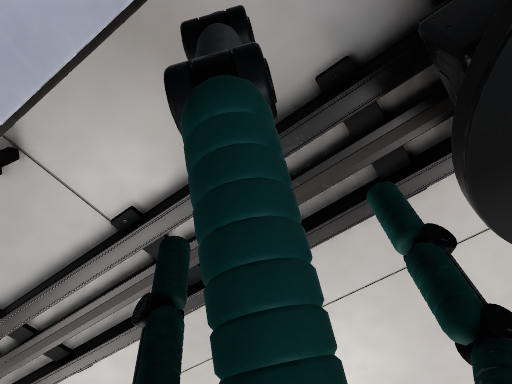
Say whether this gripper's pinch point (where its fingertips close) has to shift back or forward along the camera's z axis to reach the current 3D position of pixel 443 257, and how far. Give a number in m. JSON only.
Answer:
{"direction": "back", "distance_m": 0.028}

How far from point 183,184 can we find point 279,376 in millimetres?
691

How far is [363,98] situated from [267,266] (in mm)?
583

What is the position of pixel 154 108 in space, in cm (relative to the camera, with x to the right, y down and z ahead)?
(-16.4, -13.5, 63.3)

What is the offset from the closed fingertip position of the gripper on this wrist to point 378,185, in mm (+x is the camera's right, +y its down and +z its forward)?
(55, 4, 12)

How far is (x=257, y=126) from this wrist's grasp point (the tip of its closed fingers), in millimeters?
117

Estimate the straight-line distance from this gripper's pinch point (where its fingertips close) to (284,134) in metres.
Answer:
0.455

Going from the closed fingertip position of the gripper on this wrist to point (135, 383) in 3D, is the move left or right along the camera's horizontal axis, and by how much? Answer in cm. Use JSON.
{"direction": "left", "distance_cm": 4.7}

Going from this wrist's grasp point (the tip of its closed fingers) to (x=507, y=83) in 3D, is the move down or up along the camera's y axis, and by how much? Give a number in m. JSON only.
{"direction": "up", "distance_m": 0.093}

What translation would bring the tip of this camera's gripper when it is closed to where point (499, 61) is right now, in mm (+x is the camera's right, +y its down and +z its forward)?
(214, -109, 173)

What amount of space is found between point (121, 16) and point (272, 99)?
41.2 centimetres

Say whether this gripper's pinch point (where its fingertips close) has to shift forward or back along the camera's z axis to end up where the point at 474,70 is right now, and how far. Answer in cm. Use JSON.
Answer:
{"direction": "forward", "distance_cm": 20.0}

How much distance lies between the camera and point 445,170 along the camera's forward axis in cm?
66.5

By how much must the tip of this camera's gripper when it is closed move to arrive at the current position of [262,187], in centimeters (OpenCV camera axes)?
(-0.2, 0.6, -12.2)

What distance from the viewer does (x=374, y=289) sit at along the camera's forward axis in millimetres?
895

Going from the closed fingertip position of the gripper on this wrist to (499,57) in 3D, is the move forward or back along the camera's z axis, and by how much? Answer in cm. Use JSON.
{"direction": "forward", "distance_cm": 17.2}

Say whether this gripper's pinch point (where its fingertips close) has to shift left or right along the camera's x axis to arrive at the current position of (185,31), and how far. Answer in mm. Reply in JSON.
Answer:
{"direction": "left", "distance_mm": 22}

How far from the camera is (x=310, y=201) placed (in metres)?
0.747

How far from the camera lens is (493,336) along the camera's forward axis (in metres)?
0.122

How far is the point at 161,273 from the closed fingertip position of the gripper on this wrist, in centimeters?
6.3
